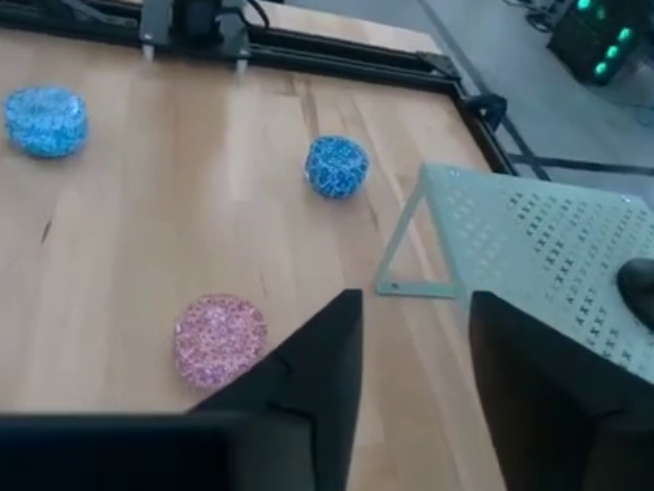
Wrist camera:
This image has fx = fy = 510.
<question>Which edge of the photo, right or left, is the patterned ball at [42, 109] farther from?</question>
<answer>right</answer>
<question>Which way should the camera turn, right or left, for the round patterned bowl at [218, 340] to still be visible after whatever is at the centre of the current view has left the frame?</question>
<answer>left</answer>
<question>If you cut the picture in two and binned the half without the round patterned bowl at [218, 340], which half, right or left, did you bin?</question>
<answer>right</answer>
